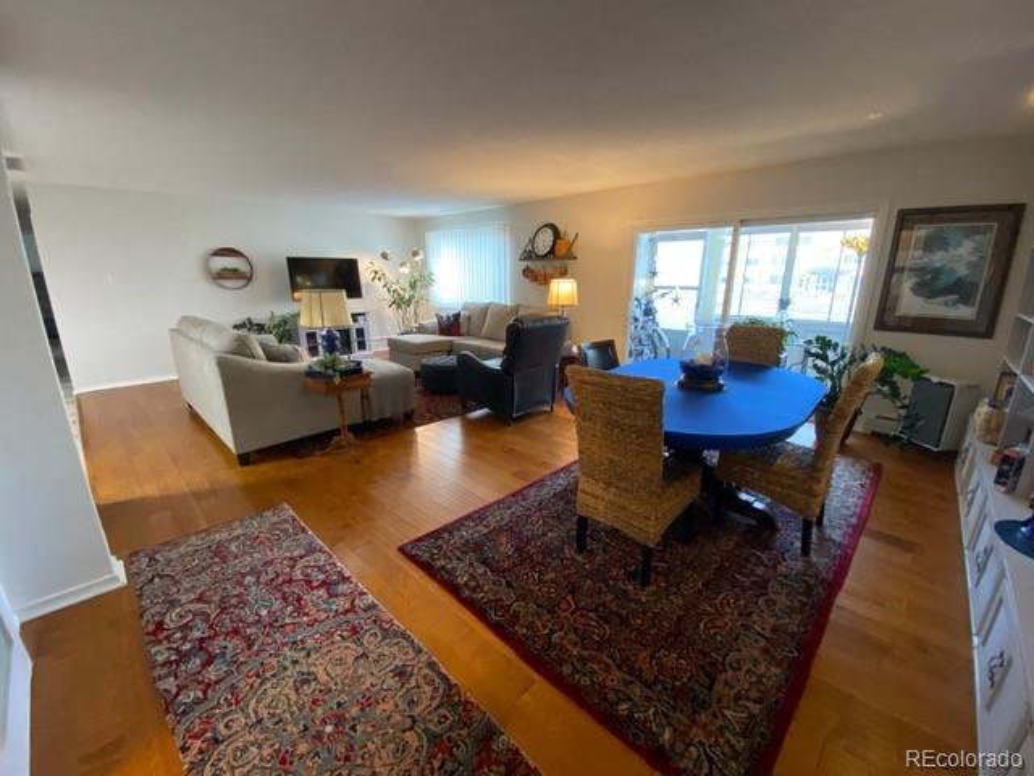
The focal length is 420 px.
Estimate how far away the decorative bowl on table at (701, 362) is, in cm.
233.4
